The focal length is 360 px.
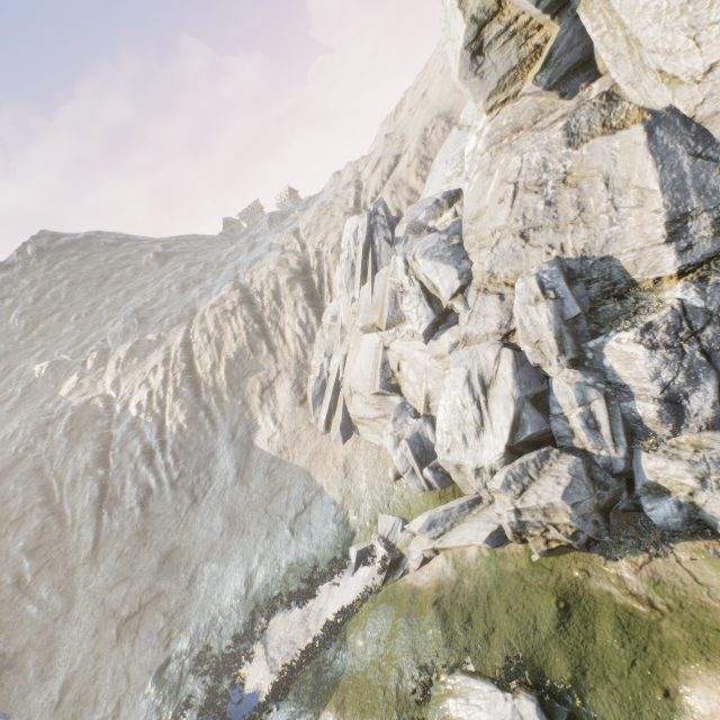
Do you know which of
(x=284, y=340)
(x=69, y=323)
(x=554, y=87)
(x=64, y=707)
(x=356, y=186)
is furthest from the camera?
(x=69, y=323)

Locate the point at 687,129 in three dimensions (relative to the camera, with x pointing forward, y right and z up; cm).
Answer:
(1139, 1038, 728)

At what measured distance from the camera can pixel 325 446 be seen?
2614cm

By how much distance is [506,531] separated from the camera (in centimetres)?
1364

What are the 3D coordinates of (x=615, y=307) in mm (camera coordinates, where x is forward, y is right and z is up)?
(13141, 9342, 1909)

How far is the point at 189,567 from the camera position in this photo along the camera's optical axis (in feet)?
82.2

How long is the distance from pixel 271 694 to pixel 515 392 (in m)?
16.5

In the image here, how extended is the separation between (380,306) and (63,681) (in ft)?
101

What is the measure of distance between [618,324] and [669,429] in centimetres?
376

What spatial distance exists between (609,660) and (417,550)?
794 centimetres

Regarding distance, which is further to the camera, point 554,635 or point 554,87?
point 554,87

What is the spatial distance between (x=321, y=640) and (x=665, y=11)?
2564cm

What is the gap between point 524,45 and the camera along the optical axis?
1541 cm

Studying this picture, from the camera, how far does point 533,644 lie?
10.6m

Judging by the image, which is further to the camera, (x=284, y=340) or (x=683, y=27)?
(x=284, y=340)

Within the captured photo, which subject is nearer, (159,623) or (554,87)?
(554,87)

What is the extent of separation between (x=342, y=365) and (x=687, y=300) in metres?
20.5

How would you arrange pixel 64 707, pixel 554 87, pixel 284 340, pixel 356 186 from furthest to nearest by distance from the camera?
pixel 356 186 → pixel 284 340 → pixel 64 707 → pixel 554 87

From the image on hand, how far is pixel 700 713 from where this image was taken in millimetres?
7738

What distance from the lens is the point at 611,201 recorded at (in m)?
13.0

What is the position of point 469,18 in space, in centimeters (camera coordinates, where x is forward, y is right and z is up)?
(1540, 469, 1460)

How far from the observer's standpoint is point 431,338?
65.7 feet

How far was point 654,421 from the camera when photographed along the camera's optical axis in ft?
39.3
